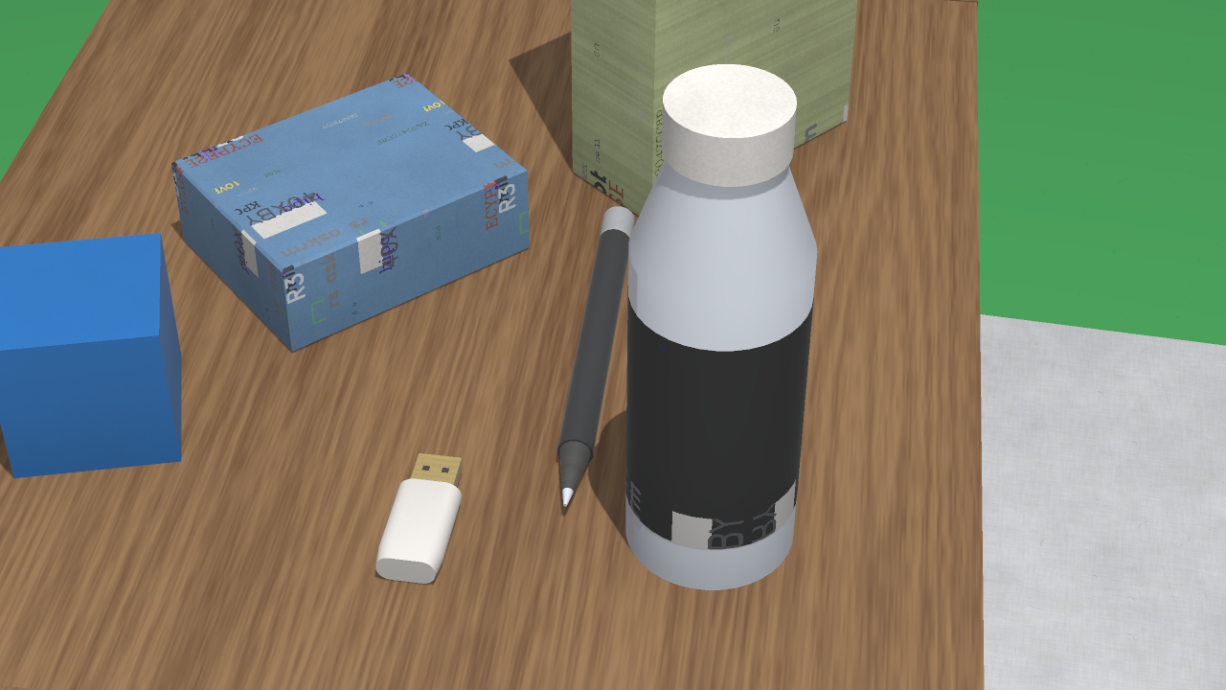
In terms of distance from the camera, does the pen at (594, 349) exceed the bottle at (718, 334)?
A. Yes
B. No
A. Yes
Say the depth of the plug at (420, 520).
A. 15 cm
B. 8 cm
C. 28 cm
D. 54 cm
D. 54 cm
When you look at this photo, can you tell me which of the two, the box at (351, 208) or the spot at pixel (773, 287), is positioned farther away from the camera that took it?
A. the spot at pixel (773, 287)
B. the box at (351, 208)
B. the box at (351, 208)
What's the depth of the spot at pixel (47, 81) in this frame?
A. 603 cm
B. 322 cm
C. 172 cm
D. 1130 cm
B. 322 cm
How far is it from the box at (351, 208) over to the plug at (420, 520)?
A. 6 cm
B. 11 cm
B. 11 cm
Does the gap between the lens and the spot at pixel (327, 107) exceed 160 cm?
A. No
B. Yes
A. No
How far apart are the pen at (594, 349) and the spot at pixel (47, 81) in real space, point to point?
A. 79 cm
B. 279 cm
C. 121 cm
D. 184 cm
B. 279 cm
